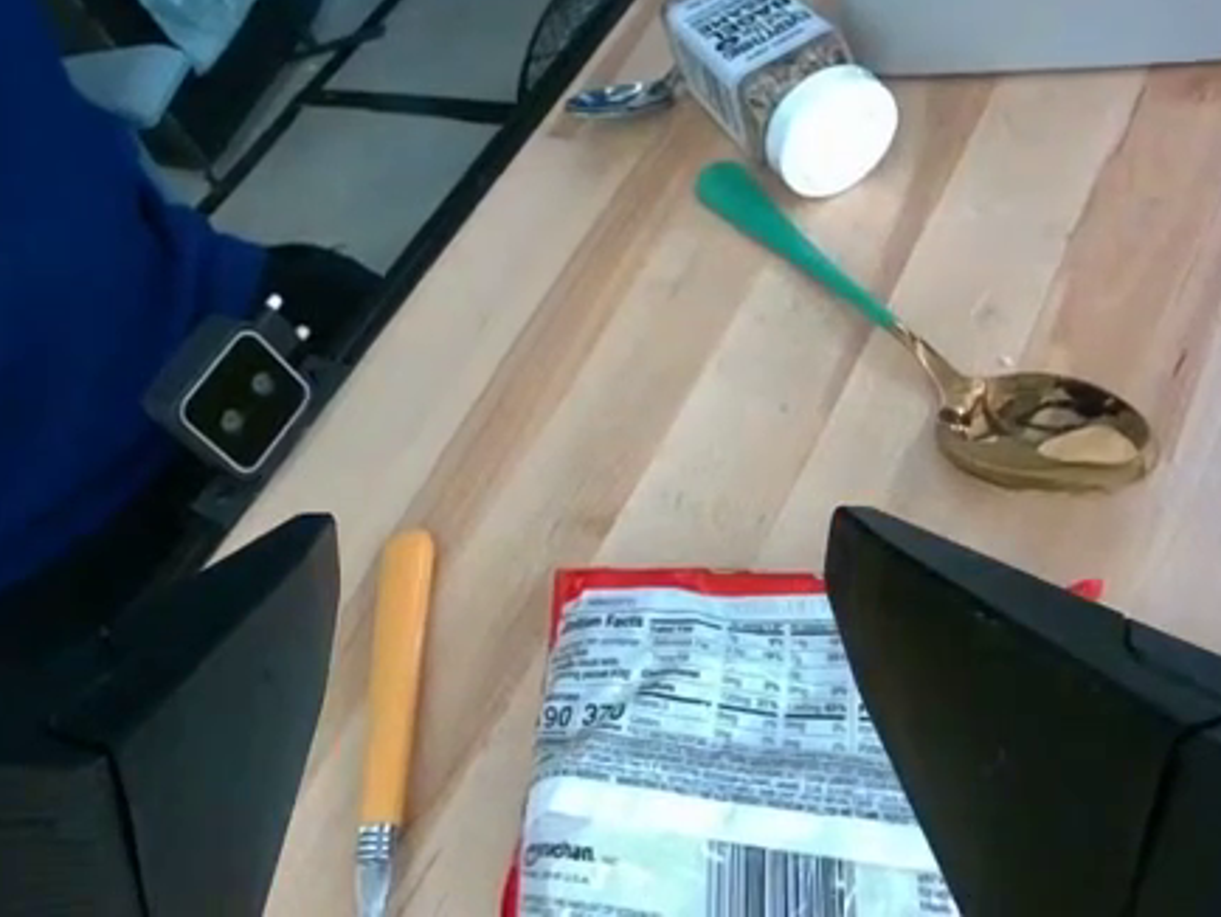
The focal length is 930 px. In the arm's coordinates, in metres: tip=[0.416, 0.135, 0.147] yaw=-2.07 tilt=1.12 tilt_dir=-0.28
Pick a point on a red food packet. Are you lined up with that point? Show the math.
Red food packet: pixel (730, 746)
Spot straight below the gripper: (795, 839)
Error right in the image ≈ -0.011 m
Error up in the image ≈ 0.022 m
Image right, in the arm's axes = (cos(yaw), sin(yaw)) = (cos(-2.07), sin(-2.07)) = (-0.479, -0.878)
Image up, in the arm's axes = (-sin(yaw), cos(yaw)) = (0.878, -0.479)
Move = error right × image right + error up × image up = -0.011 × (-0.479, -0.878) + 0.022 × (0.878, -0.479) = (0.025, -0.001) m
Target = tip + move = (0.416, 0.135) + (0.025, -0.001) = (0.441, 0.134) m
Distance to move = √(0.025² + (-0.001)²) = 0.025 m
Lined up (within 0.02 m)? 0.025 ≥ 0.02, so no
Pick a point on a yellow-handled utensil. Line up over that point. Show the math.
Yellow-handled utensil: pixel (386, 693)
Spot straight below the gripper: (795, 839)
Error right in the image ≈ -0.114 m
Error up in the image ≈ 0.059 m
Image right, in the arm's axes = (cos(yaw), sin(yaw)) = (cos(-2.07), sin(-2.07)) = (-0.479, -0.878)
Image up, in the arm's axes = (-sin(yaw), cos(yaw)) = (0.878, -0.479)
Move = error right × image right + error up × image up = -0.114 × (-0.479, -0.878) + 0.059 × (0.878, -0.479) = (0.106, 0.072) m
Target = tip + move = (0.416, 0.135) + (0.106, 0.072) = (0.522, 0.207) m
Distance to move = √(0.106² + 0.072²) = 0.128 m
Lined up before the move (within 0.02 m)? 0.128 ≥ 0.02, so no
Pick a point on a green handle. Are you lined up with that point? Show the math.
Green handle: pixel (828, 271)
Spot straight below the gripper: (795, 839)
Error right in the image ≈ 0.042 m
Error up in the image ≈ 0.182 m
Image right, in the arm's axes = (cos(yaw), sin(yaw)) = (cos(-2.07), sin(-2.07)) = (-0.479, -0.878)
Image up, in the arm's axes = (-sin(yaw), cos(yaw)) = (0.878, -0.479)
Move = error right × image right + error up × image up = 0.042 × (-0.479, -0.878) + 0.182 × (0.878, -0.479) = (0.140, -0.124) m
Target = tip + move = (0.416, 0.135) + (0.140, -0.124) = (0.556, 0.011) m
Distance to move = √(0.140² + (-0.124)²) = 0.187 m
Lined up (within 0.02 m)? 0.187 ≥ 0.02, so no
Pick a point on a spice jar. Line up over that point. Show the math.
Spice jar: pixel (775, 68)
Spot straight below the gripper: (795, 839)
Error right in the image ≈ 0.044 m, ignoring height (the point only appears left of the landing spot because of the viewpoint)
Error up in the image ≈ 0.245 m
Image right, in the arm's axes = (cos(yaw), sin(yaw)) = (cos(-2.07), sin(-2.07)) = (-0.479, -0.878)
Image up, in the arm's axes = (-sin(yaw), cos(yaw)) = (0.878, -0.479)
Move = error right × image right + error up × image up = 0.044 × (-0.479, -0.878) + 0.245 × (0.878, -0.479) = (0.194, -0.156) m
Target = tip + move = (0.416, 0.135) + (0.194, -0.156) = (0.610, -0.021) m
Distance to move = √(0.194² + (-0.156)²) = 0.249 m
Lined up before the move (within 0.02 m)? 0.249 ≥ 0.02, so no
